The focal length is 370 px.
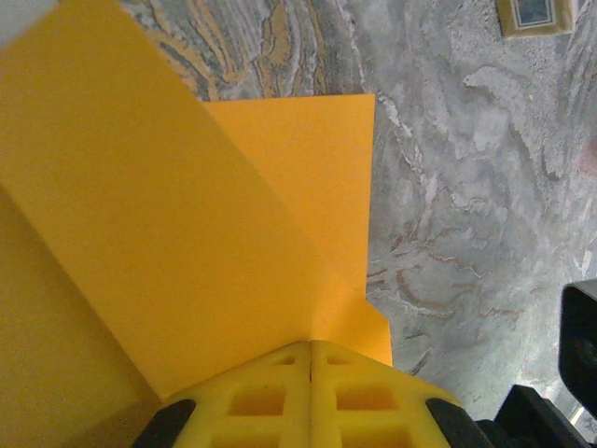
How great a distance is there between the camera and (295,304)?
0.269 ft

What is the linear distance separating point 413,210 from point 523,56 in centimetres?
7.3

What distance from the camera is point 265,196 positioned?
70mm

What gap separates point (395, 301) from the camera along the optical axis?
115 mm

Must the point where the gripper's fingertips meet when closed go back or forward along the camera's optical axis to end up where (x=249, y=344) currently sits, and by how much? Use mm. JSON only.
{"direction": "back", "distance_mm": 17}

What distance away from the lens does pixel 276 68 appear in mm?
67

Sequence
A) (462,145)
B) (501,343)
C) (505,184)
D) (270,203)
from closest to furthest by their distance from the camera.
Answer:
(270,203), (462,145), (505,184), (501,343)

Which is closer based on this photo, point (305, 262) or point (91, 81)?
point (91, 81)

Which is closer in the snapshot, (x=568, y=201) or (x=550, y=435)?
(x=550, y=435)

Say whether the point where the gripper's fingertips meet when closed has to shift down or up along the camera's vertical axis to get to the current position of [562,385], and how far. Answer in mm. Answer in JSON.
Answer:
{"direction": "down", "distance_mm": 130}

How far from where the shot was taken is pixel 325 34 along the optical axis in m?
0.07

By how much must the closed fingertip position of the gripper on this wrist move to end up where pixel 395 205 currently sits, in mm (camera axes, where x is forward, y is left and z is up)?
(8, -24, 40)

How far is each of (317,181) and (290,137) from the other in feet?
0.04

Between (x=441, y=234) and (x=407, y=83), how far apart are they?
54 millimetres

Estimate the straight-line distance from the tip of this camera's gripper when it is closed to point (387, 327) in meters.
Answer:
0.03

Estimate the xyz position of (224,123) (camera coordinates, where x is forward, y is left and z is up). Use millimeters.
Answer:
(62, 13, 17)

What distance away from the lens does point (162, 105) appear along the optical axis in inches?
2.14

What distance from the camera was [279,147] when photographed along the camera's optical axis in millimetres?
71

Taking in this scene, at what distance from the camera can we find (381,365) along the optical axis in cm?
7.5

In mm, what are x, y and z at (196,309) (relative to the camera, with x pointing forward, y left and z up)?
(66, 19, -15)

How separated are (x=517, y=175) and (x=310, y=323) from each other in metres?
0.12

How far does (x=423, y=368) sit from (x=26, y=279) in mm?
135

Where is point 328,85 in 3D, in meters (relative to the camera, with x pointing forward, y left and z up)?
(0.075, -0.005, 0.029)

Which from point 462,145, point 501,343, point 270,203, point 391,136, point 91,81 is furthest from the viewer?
point 501,343

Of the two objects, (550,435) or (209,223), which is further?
(550,435)

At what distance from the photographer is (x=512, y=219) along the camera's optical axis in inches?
6.33
